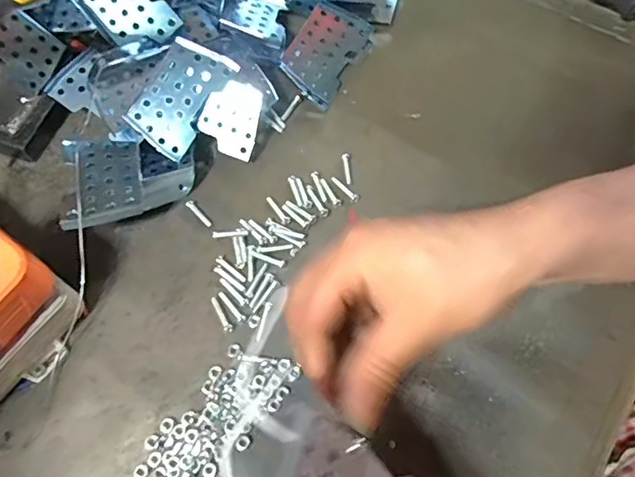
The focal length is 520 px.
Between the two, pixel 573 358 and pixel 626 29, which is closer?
pixel 573 358

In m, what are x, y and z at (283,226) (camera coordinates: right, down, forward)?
(-0.021, -0.008, 0.327)

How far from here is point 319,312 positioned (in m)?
0.228

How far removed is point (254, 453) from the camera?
275 mm

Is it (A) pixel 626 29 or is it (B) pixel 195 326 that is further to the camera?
(A) pixel 626 29

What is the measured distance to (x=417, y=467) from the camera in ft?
0.898

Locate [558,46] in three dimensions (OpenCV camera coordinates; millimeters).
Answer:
(179, -143, 384)

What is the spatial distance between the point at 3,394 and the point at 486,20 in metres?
0.405

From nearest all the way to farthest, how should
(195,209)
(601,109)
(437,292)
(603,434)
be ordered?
(437,292)
(603,434)
(195,209)
(601,109)

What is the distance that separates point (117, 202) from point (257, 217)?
83 mm

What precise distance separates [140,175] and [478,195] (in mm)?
212

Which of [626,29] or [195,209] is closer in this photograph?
[195,209]

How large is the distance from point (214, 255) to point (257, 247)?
27 mm

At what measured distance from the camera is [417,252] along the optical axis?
218 millimetres

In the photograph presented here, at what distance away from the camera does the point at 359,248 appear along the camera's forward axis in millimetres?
224

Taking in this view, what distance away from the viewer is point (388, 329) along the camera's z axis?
22.2cm

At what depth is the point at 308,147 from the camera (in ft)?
1.162

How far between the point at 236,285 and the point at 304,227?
5.5 cm

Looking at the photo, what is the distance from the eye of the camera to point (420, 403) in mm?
286

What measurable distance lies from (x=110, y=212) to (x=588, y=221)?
0.819 ft

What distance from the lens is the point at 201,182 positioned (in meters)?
0.346

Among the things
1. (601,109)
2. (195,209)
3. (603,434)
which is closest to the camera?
(603,434)

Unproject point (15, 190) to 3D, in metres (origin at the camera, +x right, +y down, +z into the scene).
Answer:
(-0.199, -0.032, 0.347)
